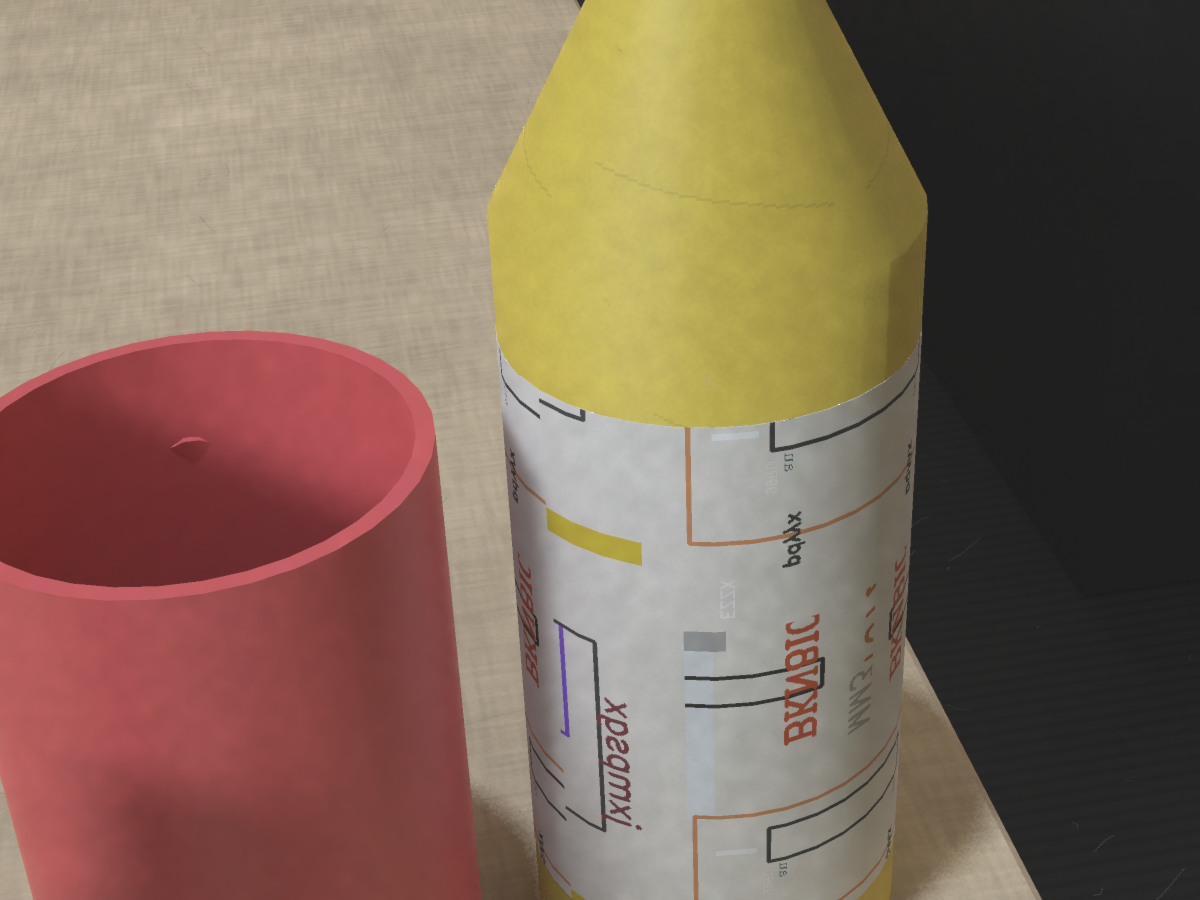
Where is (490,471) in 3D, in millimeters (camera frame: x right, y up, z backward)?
(-28, -5, -498)

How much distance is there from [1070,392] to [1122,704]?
242 millimetres

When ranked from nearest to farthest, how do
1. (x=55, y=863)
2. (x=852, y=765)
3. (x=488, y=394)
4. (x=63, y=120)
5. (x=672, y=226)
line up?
1. (x=672, y=226)
2. (x=55, y=863)
3. (x=852, y=765)
4. (x=488, y=394)
5. (x=63, y=120)

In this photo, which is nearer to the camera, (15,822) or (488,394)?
(15,822)

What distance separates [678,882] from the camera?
33.2 cm

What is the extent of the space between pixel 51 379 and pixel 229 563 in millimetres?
50

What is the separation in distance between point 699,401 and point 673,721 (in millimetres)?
60

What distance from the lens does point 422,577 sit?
11.49 inches

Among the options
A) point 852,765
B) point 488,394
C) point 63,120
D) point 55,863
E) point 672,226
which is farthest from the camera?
point 63,120

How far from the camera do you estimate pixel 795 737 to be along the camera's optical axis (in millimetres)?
317

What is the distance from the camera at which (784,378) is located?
0.280m

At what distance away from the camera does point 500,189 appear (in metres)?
0.297

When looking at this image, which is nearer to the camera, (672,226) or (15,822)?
(672,226)

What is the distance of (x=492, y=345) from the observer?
1.817 feet

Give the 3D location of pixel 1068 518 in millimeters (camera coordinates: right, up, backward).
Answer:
(368, -54, -1543)

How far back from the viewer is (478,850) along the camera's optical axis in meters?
0.383

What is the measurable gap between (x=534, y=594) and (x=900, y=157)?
92mm

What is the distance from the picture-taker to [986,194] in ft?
5.356

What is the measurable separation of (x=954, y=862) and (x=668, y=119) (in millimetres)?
172

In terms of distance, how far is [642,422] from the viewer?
285 millimetres

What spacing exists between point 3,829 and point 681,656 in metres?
0.164

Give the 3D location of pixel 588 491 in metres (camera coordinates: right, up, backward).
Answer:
(-0.002, -0.006, -0.296)

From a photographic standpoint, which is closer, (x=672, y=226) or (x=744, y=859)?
(x=672, y=226)
